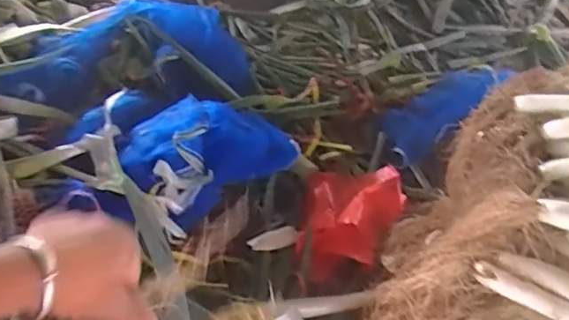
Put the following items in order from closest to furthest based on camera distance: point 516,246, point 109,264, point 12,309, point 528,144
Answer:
1. point 12,309
2. point 109,264
3. point 516,246
4. point 528,144

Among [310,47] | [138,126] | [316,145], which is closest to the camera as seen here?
[138,126]

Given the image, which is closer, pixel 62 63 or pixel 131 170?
pixel 131 170

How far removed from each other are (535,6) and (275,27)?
0.838 meters

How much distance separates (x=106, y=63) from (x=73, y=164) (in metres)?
0.323

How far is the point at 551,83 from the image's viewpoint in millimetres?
852

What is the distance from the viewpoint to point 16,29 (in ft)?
3.448

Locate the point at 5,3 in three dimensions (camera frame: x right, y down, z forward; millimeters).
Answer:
(-654, -368, 1196)

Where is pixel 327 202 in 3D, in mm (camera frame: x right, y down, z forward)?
(80, 79, 950)

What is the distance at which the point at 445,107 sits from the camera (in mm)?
1182

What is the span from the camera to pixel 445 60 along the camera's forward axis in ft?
4.748

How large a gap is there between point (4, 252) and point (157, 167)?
574mm

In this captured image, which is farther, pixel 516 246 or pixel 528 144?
pixel 528 144

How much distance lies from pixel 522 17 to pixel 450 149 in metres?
0.982

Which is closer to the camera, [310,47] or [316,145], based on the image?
[316,145]

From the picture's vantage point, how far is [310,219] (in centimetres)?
91.4

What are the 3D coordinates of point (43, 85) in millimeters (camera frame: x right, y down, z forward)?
(-489, -152, 1035)

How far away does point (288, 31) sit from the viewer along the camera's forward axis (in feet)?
4.829

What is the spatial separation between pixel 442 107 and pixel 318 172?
1.135 ft

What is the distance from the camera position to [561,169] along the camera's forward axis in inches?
25.66

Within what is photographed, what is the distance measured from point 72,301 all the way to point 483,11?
150.8cm

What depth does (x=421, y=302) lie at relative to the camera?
2.213ft

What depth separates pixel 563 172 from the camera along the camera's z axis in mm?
651
